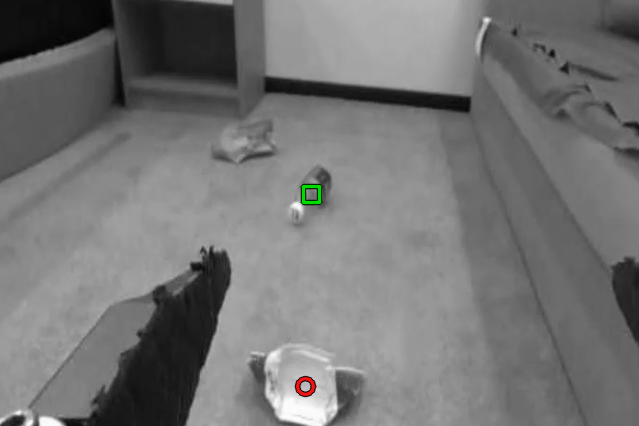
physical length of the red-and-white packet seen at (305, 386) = 14 centimeters
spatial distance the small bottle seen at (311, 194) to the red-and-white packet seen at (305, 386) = 51 centimeters
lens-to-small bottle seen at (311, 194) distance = 105 centimeters
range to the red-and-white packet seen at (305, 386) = 61 centimeters
